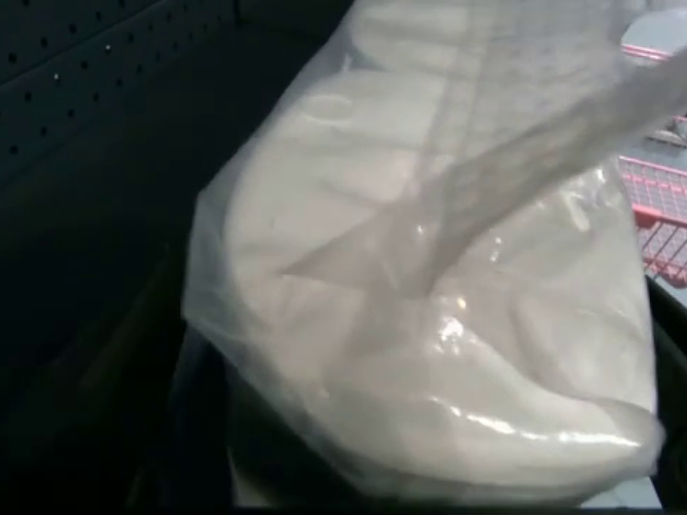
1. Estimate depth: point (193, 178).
32.4cm
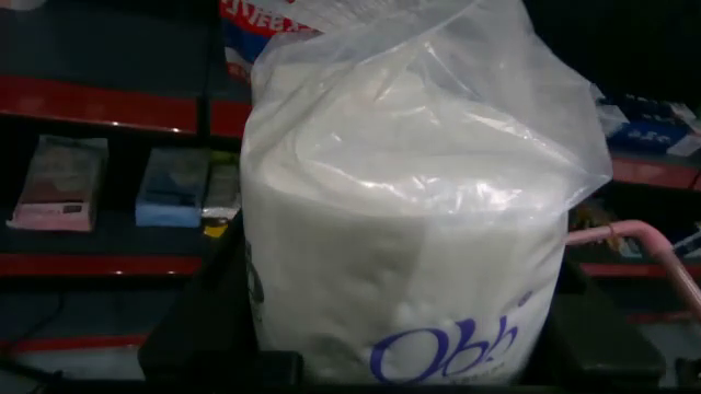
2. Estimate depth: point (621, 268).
101.7cm
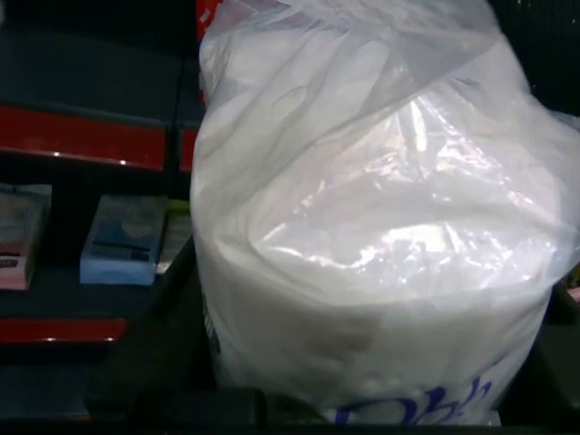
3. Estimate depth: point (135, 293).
71.2cm
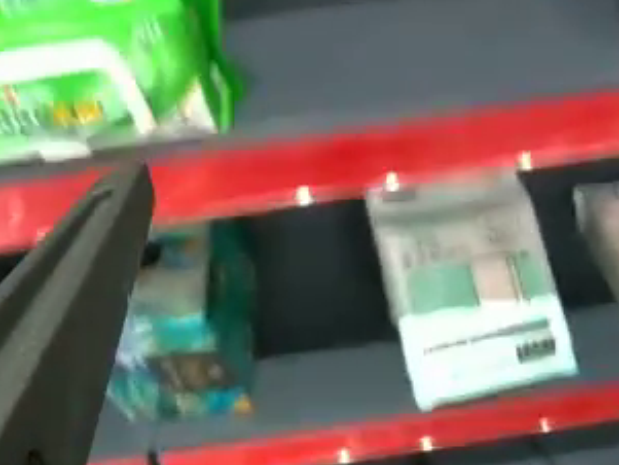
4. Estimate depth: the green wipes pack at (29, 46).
37.2cm
